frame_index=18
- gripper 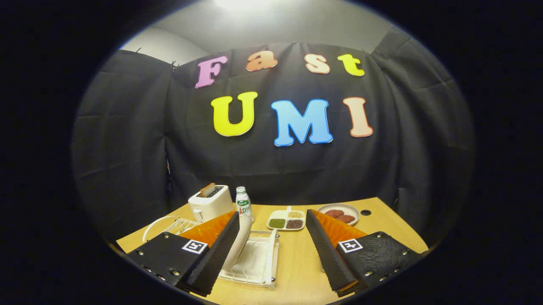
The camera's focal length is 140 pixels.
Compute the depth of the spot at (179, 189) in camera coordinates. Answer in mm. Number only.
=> 865
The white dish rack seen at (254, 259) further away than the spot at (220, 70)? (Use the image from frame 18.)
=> No
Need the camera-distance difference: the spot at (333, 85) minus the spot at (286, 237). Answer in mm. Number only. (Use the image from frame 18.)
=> 336
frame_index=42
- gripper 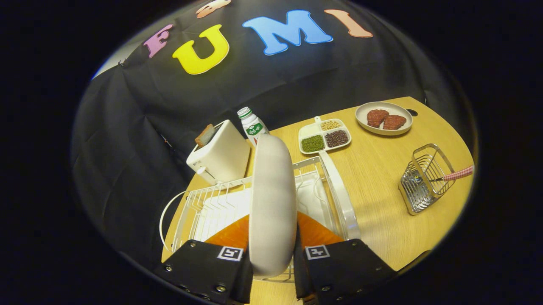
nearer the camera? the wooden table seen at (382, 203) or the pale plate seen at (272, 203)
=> pale plate
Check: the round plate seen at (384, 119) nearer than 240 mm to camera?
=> No
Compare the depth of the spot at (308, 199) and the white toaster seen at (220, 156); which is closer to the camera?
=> spot at (308, 199)
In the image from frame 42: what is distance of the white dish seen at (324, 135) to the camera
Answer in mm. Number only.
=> 383
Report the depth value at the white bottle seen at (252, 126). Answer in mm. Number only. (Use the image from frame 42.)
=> 339
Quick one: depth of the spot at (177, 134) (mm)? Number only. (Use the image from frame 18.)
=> 826
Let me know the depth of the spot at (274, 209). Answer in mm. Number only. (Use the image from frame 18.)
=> 647
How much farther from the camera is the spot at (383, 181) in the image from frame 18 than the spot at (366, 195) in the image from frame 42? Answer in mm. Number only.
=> 497
